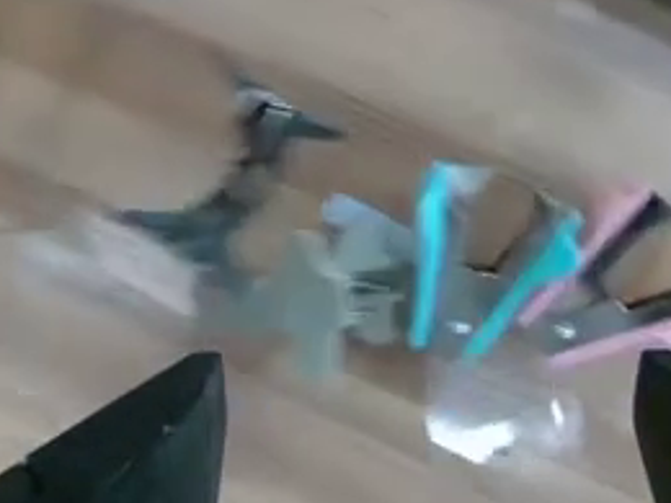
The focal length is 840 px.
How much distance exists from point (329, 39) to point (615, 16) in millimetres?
86

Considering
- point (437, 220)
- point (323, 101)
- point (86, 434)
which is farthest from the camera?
point (323, 101)

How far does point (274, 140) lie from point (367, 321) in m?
0.060

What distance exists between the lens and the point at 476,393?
0.833 feet

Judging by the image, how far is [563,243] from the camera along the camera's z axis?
0.232 meters

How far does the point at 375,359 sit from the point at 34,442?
0.347ft

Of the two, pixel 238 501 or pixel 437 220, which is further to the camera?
pixel 238 501

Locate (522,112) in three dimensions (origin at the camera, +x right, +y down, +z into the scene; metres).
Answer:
(0.056, -0.042, 0.250)

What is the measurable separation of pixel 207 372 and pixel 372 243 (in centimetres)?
13.5

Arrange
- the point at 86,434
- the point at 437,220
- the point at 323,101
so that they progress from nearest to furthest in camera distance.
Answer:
the point at 86,434, the point at 437,220, the point at 323,101

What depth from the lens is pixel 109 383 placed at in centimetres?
25.6

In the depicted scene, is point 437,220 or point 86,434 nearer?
point 86,434

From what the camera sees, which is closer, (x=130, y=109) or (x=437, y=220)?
(x=437, y=220)

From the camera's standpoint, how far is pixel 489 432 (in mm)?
254

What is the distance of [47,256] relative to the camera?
0.255 meters

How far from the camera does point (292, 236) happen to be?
25.1cm

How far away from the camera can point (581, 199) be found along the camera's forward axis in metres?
0.251

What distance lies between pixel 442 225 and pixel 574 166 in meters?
0.049

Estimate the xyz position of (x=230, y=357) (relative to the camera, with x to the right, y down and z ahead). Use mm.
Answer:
(-31, 32, 255)

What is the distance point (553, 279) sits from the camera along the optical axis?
232 millimetres

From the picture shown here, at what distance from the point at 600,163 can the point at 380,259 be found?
7.5 cm

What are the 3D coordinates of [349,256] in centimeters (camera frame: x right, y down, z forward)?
(0.4, 0.1, 23.3)

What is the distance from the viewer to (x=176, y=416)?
8.7 centimetres
